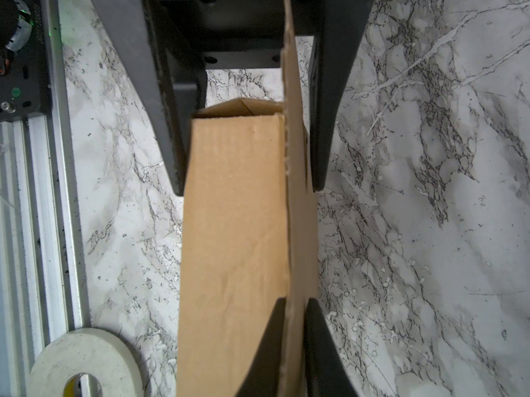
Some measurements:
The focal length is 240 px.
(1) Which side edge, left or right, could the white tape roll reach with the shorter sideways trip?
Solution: Left.
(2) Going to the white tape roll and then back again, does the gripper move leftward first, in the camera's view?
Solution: Yes.
